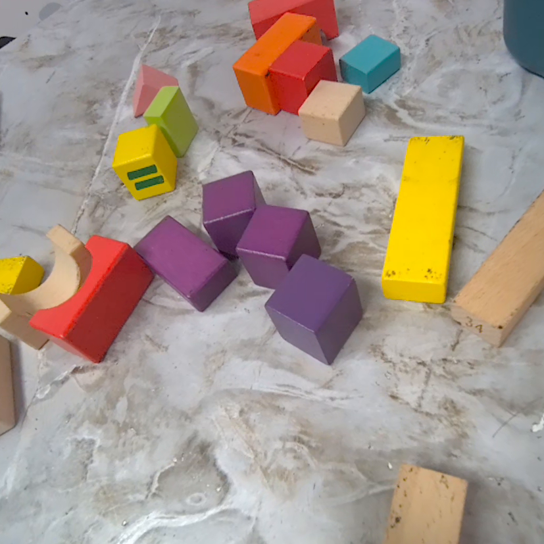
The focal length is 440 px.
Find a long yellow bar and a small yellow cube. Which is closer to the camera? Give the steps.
Long yellow bar: pixel (420, 245), depth ≈ 20.8 cm
Small yellow cube: pixel (143, 162), depth ≈ 27.3 cm
Comparison: 20.8 < 27.3
Closer: long yellow bar
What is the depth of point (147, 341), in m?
0.24
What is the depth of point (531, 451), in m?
0.17
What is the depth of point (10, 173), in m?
0.35
